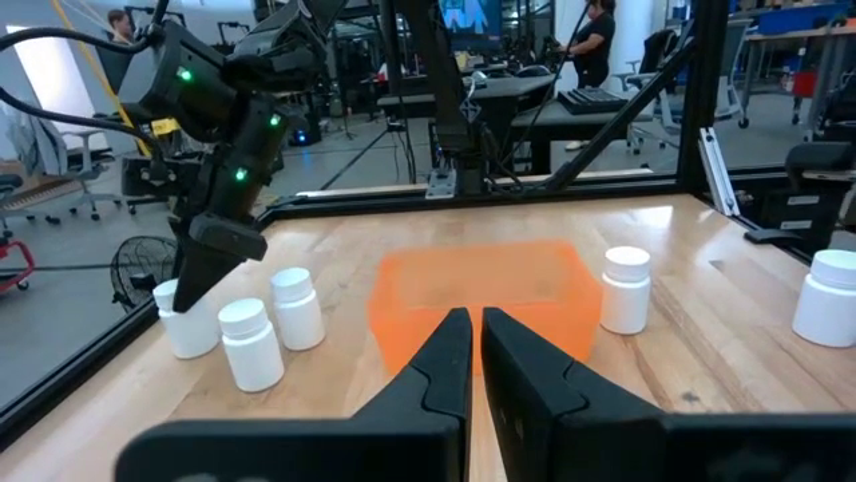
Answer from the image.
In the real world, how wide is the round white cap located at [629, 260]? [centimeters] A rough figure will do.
I'd estimate 3 centimeters.

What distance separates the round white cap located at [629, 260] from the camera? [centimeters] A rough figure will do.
Somewhere near 37 centimeters.

